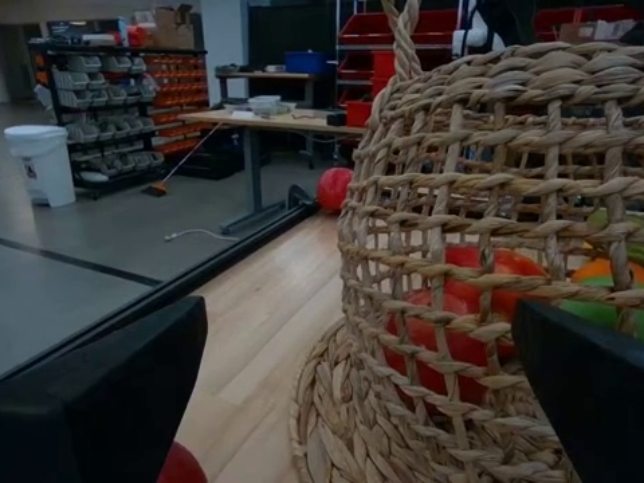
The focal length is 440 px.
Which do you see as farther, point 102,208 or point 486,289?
point 102,208

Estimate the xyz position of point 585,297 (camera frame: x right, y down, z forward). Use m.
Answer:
(0.104, 0.022, 0.168)

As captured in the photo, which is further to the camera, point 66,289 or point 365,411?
point 66,289

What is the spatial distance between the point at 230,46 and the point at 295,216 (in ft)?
14.679

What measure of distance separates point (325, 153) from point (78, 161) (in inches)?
92.55

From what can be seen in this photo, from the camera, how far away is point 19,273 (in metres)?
2.545

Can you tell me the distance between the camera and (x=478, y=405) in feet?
0.682

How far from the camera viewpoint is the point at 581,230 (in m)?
0.169

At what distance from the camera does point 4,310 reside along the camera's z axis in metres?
2.169

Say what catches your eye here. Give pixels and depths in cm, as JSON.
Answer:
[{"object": "basket", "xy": [527, 242], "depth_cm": 18.4}]

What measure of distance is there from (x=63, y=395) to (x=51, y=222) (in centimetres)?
383.2

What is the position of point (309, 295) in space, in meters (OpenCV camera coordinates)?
(-0.014, 0.061, 0.487)

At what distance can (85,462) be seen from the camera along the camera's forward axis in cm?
6.1

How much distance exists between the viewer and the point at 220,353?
1.284ft

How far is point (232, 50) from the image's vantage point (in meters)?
4.610

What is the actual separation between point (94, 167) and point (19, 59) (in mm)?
2588

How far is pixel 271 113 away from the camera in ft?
9.063
